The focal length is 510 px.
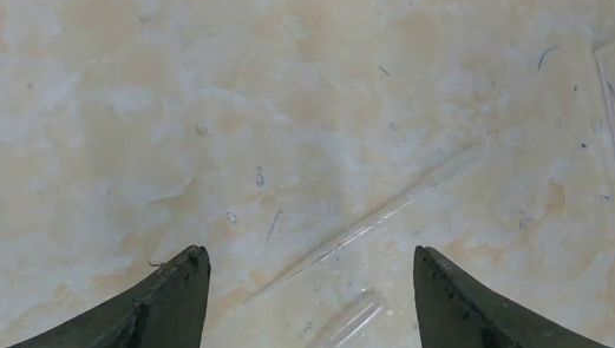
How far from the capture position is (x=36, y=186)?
0.792 feet

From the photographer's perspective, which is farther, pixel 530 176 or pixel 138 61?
pixel 530 176

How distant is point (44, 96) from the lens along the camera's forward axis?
0.810 feet

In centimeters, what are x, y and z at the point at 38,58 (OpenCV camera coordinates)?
(-13.0, -5.6, 24.8)

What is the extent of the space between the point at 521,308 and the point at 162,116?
20.5 cm

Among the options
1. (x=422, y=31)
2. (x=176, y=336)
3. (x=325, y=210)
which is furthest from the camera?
(x=422, y=31)

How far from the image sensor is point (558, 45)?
31.1cm

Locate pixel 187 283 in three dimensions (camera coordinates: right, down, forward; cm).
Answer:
(-2.8, 2.6, 11.9)

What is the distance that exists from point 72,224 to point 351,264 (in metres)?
0.140

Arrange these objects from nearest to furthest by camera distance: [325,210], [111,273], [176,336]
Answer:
[176,336], [111,273], [325,210]

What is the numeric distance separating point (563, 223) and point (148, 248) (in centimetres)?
23.5

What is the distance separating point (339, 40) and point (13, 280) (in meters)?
0.202

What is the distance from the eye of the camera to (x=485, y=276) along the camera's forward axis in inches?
11.17

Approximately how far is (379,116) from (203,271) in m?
0.167

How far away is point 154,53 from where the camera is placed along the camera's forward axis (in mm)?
260

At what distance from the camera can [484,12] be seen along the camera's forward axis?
302 millimetres

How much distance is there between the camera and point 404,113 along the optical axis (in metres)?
0.284

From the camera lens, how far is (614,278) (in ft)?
0.986

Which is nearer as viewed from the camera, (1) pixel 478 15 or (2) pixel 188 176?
(2) pixel 188 176

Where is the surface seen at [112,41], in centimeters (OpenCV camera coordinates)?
(-9.7, -6.6, 25.6)

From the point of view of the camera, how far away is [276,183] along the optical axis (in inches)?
10.45

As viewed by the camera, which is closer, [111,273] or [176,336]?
[176,336]

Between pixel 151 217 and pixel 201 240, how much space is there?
0.027 metres
